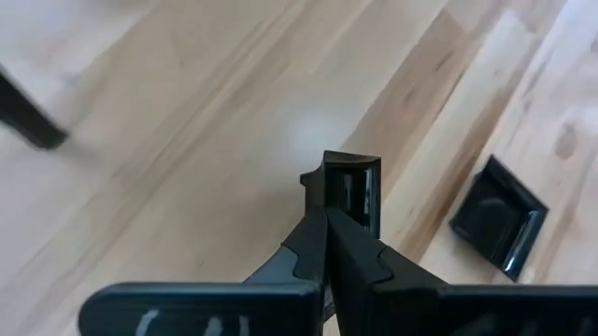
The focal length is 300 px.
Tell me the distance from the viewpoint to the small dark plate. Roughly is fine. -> Somewhere near 134 millimetres.
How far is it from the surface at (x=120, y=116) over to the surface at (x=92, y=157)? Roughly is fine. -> Estimated: 25 millimetres.
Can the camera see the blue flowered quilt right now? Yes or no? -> no
